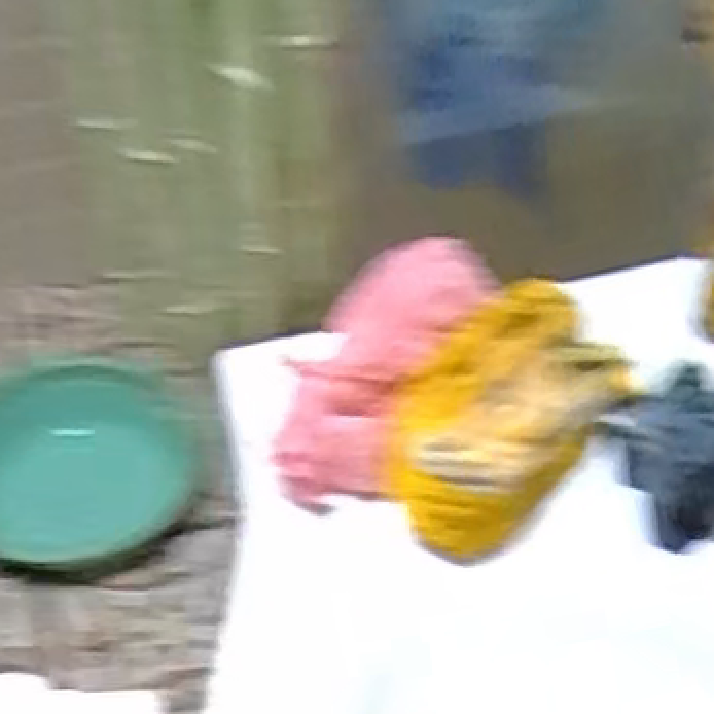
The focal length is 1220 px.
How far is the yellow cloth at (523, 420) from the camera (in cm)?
71.1
